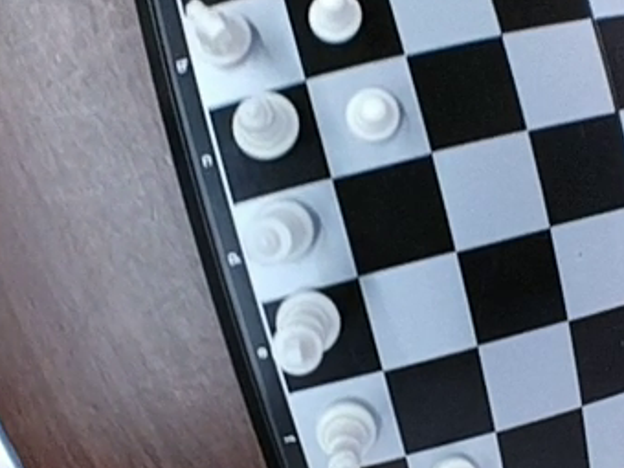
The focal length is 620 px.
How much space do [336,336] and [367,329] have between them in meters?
0.011

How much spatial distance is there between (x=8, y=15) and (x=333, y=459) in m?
0.199

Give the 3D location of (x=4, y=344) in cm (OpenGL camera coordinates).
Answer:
(-12.0, -4.0, -22.0)

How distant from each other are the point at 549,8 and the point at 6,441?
0.258 meters

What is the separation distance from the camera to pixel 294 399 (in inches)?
7.78

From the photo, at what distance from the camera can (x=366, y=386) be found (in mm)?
196

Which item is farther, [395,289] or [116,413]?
[116,413]

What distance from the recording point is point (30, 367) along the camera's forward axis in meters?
0.220

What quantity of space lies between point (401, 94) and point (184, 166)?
0.232 ft

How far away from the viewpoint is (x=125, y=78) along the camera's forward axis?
0.208 m

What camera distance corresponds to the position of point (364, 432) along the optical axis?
0.618ft

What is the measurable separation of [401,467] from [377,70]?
129 millimetres

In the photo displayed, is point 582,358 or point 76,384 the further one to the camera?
point 76,384

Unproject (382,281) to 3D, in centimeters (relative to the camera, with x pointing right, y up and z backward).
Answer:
(2.2, -1.5, -19.2)

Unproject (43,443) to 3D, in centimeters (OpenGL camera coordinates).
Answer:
(-10.8, -8.1, -22.3)

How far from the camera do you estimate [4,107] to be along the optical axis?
0.694 feet

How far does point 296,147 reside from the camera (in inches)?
7.49

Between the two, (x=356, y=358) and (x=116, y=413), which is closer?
(x=356, y=358)

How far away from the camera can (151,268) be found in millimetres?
213

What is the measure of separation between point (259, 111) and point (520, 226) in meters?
0.087

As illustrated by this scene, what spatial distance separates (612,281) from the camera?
0.188 metres
